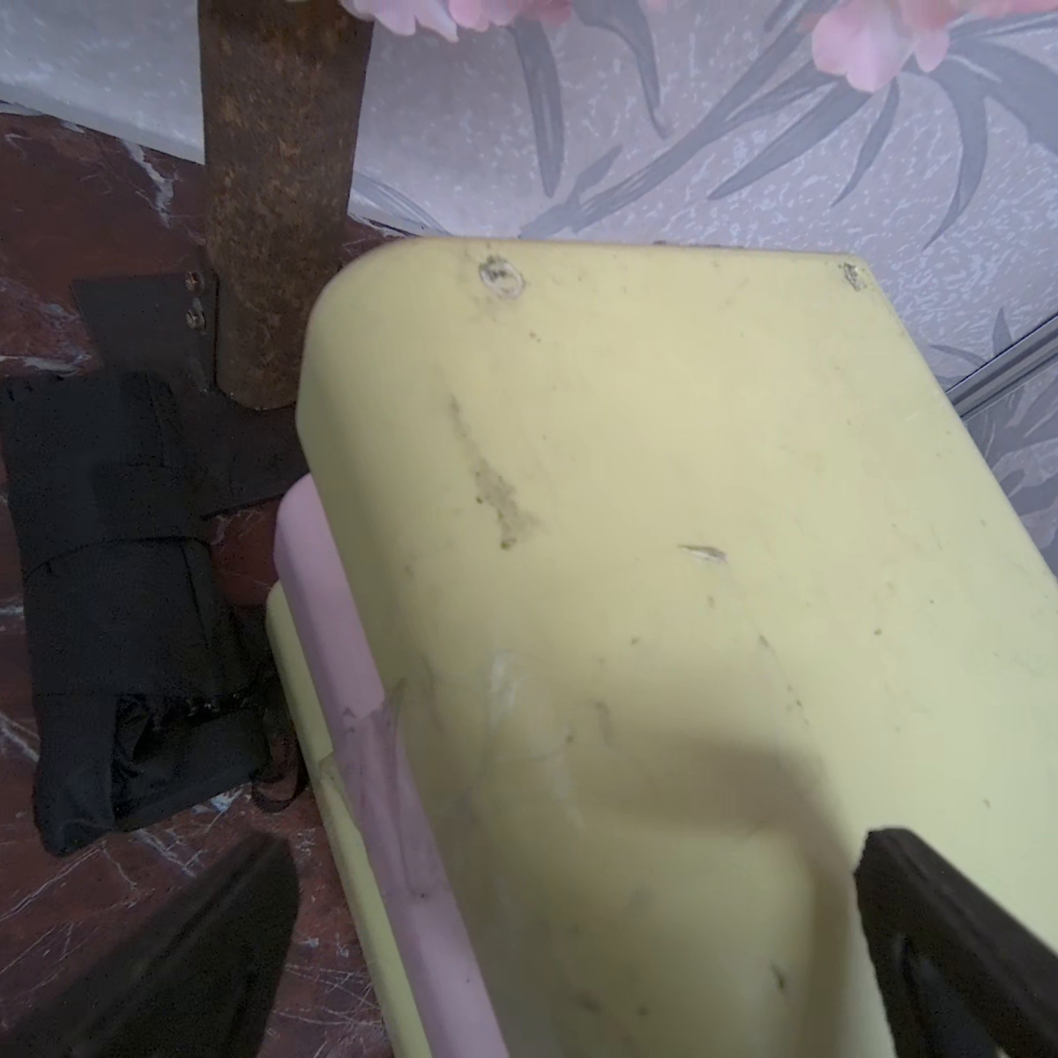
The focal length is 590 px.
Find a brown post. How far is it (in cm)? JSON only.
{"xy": [281, 53], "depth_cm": 18.0}
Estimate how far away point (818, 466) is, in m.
0.144
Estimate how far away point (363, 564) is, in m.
0.111
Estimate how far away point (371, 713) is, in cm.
14.9
